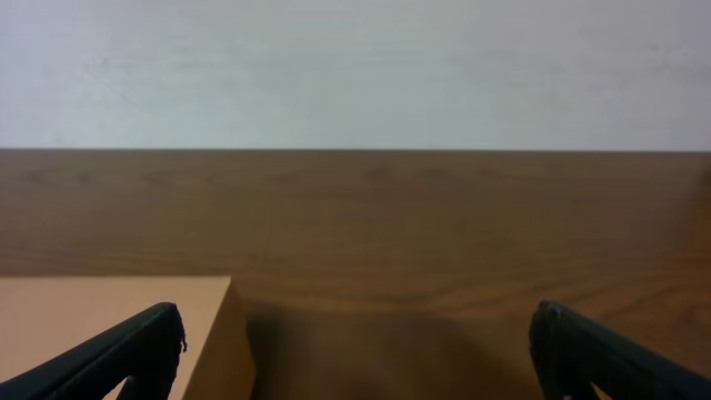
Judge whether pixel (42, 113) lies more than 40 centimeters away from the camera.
Yep
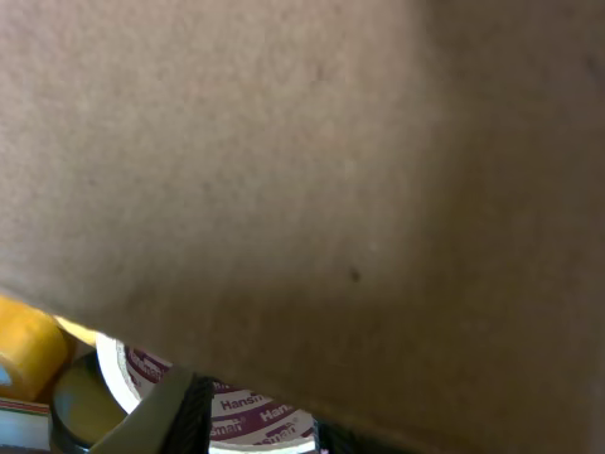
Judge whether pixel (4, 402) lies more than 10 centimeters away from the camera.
Yep
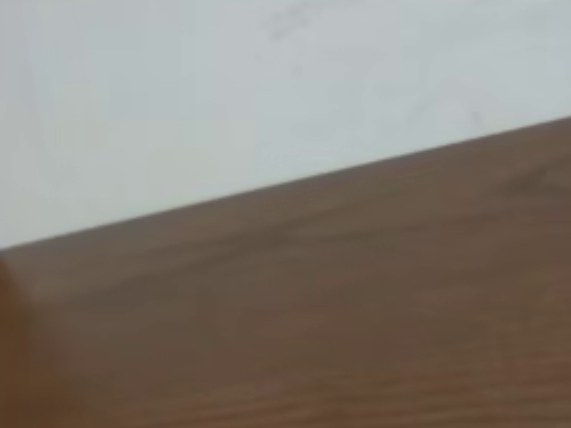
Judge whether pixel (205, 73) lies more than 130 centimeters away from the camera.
Nope
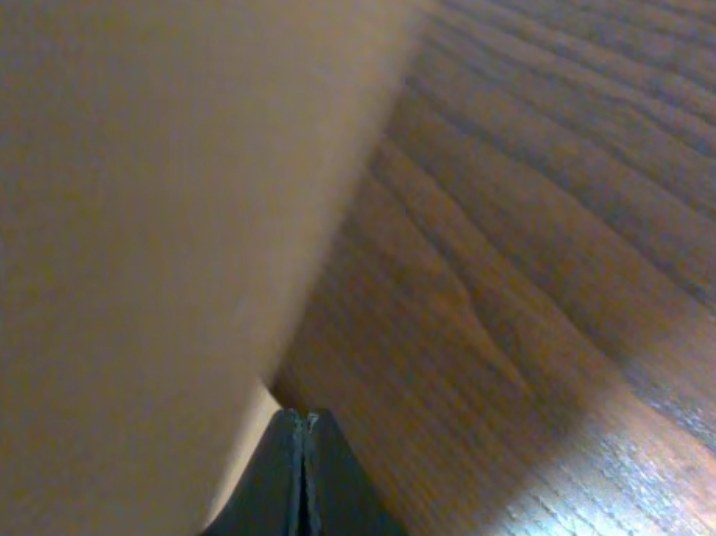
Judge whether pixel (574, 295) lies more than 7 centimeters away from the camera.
Yep
